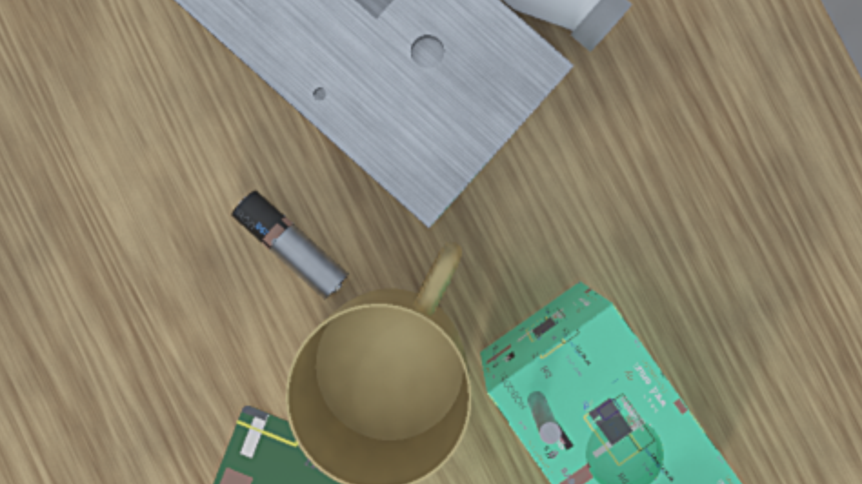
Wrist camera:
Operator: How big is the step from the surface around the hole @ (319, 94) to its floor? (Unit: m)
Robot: 0.005
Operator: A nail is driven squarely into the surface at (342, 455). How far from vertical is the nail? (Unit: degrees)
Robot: 89
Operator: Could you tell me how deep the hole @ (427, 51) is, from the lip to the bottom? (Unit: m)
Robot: 0.008
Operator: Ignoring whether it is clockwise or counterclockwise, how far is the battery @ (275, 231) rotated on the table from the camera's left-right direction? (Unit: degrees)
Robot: 42
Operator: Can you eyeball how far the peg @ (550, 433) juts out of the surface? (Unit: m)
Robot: 0.042
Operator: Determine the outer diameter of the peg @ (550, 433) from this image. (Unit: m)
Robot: 0.008
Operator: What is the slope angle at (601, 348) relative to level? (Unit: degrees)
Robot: 0
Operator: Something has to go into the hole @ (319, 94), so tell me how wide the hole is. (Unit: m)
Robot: 0.006
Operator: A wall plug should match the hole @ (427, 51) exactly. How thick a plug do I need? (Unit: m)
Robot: 0.015
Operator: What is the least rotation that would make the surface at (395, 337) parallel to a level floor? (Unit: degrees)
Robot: 0
